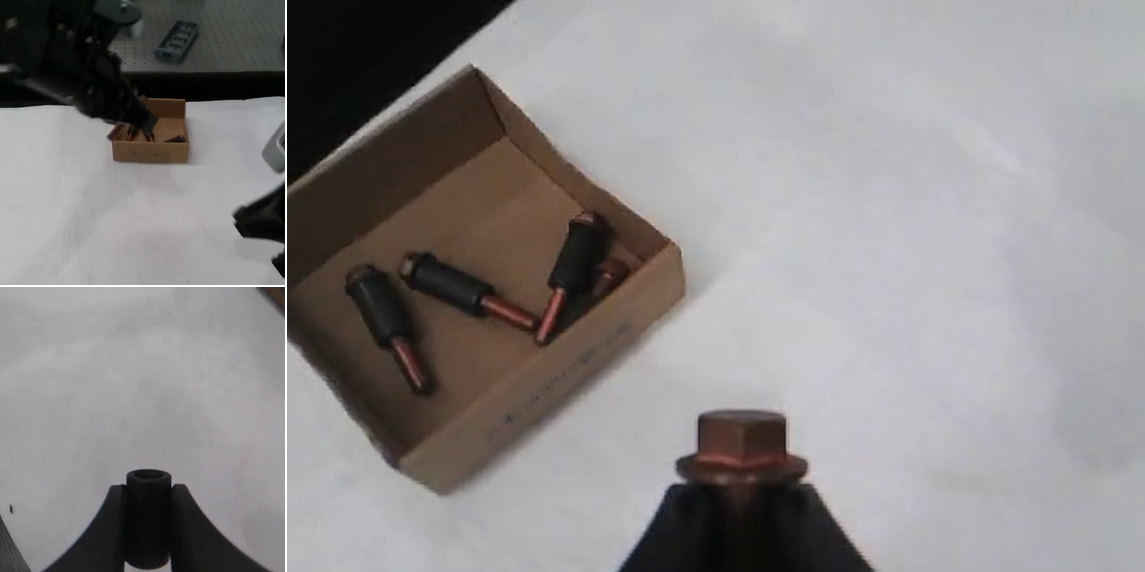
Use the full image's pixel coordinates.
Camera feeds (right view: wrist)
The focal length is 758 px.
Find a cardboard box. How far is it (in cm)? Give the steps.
Location: (546, 363)
Edge pixels: (350, 145), (570, 397)
Apparent size = √((570 − 350)² + (397 − 145)²) = 335 px
Real size ≈ 14.5 cm
Depth = focal length × real size / apparent size = 758 × 14.5 / 335 = 32.8 cm
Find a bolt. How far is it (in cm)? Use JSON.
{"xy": [740, 447], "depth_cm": 11.0}
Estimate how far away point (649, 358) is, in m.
0.356
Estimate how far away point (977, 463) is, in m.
0.341
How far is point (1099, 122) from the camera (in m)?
0.400
